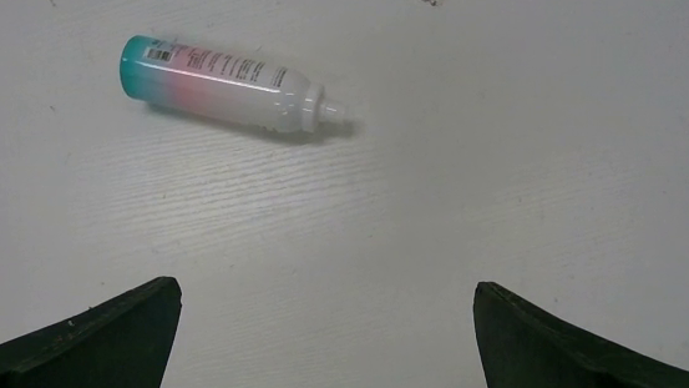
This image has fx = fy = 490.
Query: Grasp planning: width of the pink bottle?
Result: 46 millimetres or so.
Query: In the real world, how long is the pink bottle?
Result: It's 151 millimetres long.
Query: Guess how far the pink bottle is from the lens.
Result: It's about 322 millimetres away.
